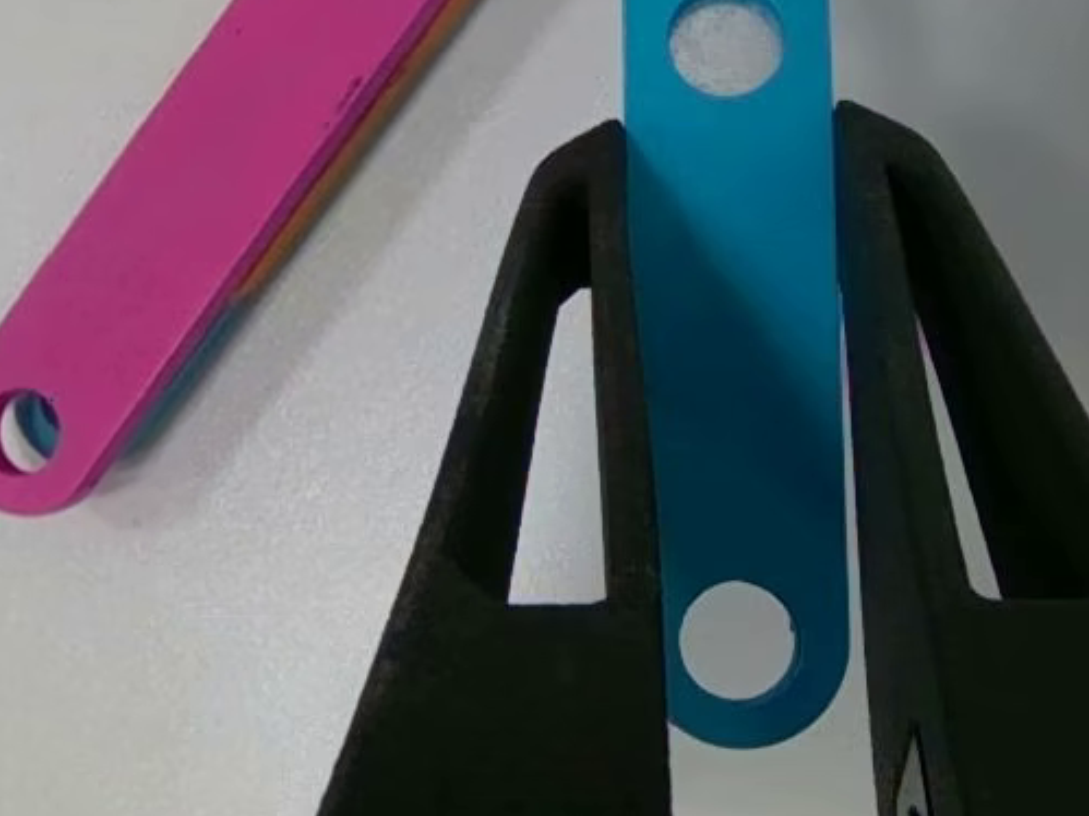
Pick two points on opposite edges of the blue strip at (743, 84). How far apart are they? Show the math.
Actual size ≈ 1.8 cm
Edges: (624, 89), (829, 82)
Size in the image = √((829 − 624)² + (89 − 82)²) = 205 px
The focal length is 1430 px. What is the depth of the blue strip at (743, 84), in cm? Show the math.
Distance = focal length × actual size ÷ size in the image = 1430 × 1.8 ÷ 205 = 12.6 cm
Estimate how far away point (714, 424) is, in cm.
12.2
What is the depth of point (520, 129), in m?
0.166
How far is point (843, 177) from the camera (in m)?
0.119
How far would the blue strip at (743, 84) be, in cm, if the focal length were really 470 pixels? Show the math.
Distance = focal length × actual size ÷ size in the image = 470 × 1.8 ÷ 205 = 4.1 cm
